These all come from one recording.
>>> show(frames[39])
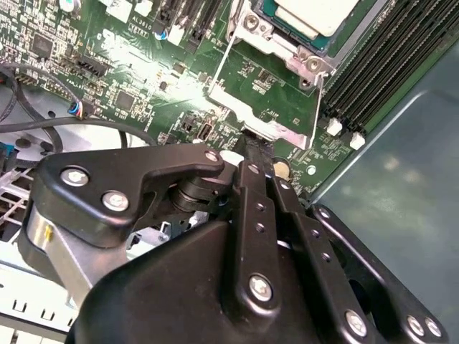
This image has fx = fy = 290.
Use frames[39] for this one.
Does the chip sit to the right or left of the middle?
Left.
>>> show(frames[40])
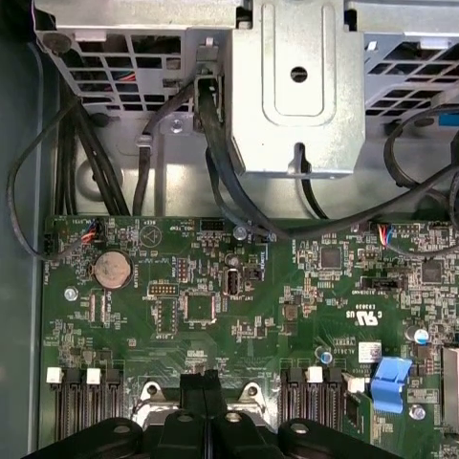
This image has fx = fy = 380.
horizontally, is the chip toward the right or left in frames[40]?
Right.
